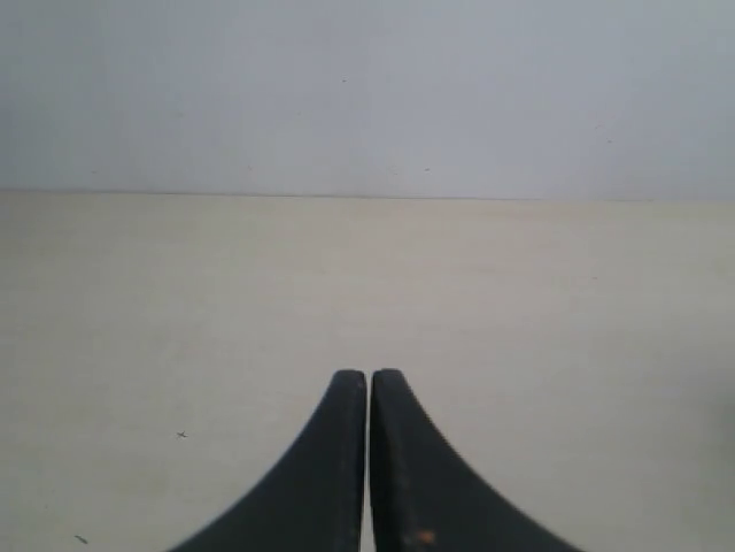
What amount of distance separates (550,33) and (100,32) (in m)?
0.49

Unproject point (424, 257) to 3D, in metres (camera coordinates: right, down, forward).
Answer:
(0.067, 0.003, 0.645)

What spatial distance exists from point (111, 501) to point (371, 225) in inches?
15.69

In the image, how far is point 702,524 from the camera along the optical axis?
39.3 cm

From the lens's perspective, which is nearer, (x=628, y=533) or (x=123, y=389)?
(x=628, y=533)

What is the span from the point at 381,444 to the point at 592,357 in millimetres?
468

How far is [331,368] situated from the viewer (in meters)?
0.54

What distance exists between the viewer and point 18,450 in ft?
1.65

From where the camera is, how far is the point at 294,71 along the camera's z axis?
2.114ft

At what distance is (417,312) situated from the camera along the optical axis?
579 mm

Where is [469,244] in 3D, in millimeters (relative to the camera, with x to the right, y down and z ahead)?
(119, -12, 651)

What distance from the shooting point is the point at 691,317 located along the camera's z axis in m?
0.53

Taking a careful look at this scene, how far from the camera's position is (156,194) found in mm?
816

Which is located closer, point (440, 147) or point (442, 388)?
point (442, 388)

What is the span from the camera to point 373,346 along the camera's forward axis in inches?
21.69

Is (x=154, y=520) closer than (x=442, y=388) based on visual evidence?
Yes

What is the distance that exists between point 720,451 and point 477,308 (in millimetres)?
230

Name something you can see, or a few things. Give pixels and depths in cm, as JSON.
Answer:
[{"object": "pale wall", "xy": [368, 92], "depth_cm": 64.6}]
